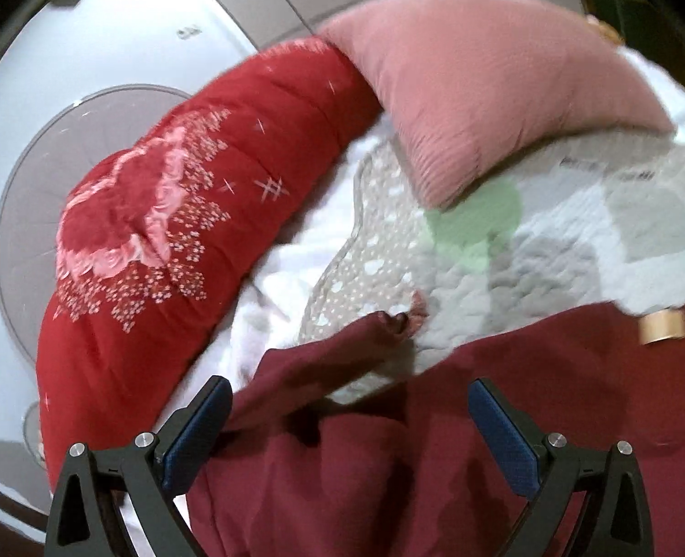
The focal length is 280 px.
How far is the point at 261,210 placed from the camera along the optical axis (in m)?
0.281

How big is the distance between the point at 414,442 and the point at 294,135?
32.0cm

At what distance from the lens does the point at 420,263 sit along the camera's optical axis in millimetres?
210

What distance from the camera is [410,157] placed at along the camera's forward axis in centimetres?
21.8

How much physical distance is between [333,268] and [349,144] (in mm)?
211

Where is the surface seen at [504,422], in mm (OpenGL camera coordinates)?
(53, -46, -72)

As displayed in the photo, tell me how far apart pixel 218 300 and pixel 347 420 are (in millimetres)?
187

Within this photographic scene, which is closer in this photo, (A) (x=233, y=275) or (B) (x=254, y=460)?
(B) (x=254, y=460)

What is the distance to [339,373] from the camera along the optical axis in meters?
0.141

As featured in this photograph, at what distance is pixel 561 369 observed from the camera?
0.119 m

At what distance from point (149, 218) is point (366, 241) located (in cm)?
22.5

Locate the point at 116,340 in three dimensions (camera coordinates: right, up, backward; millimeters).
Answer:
(-213, -53, -198)

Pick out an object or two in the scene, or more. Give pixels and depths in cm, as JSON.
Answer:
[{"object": "pillow", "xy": [480, 90], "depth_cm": 15.9}, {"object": "maroon shirt", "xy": [435, 455], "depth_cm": 13.0}]

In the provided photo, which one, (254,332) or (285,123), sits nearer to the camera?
(254,332)

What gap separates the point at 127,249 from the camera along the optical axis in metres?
0.226

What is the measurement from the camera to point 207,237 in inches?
9.90

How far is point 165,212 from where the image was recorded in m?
0.243

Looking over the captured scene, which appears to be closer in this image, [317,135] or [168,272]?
[168,272]
